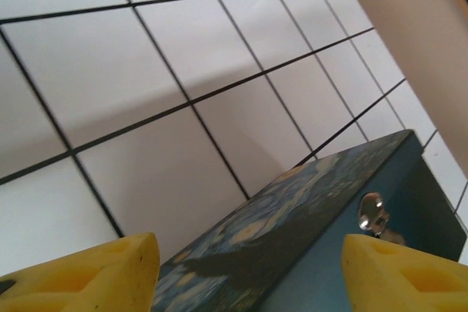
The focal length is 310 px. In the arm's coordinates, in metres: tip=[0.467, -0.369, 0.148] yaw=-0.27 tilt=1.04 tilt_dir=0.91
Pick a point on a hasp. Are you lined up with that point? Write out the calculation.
Hasp: at (372, 211)
Where the gripper would land if it went straight down: (134, 269)
Gap right in the picture: about 0.069 m
Gap up in the picture: about 0.020 m
Picture right, in the arm's axes = (cos(yaw), sin(yaw)) = (cos(-0.27), sin(-0.27)) = (0.964, -0.267)
Picture up, in the arm's axes = (-sin(yaw), cos(yaw)) = (0.267, 0.964)
Move = gap right * picture right + gap up * picture up = 0.069 * (0.964, -0.267) + 0.020 * (0.267, 0.964) = (0.072, 0.001) m
Goal = tip + move = (0.467, -0.369) + (0.072, 0.001) = (0.539, -0.368) m
Length of the move = sqrt(0.072^2 + 0.001^2) = 0.072 m
Lined up (within 0.02 m)? 0.072 >= 0.02, so no
